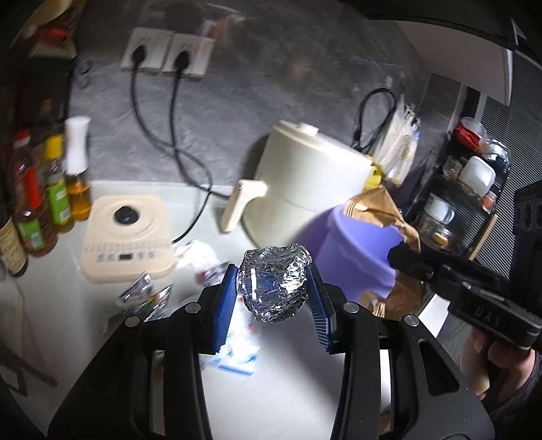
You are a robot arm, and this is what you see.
<question>Pixel <231, 170> or pixel <358, 223>, farther from camera? Format: JSON</question>
<answer>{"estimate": "pixel <231, 170>"}</answer>
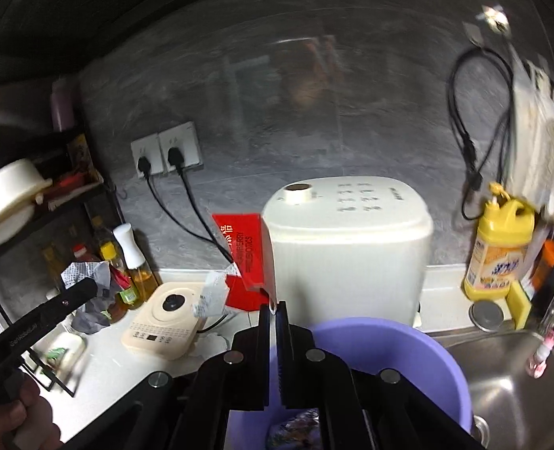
<question>Pixel <434, 248> or pixel <203, 235>, farther from camera? Format: JSON</question>
<answer>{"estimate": "pixel <203, 235>"}</answer>
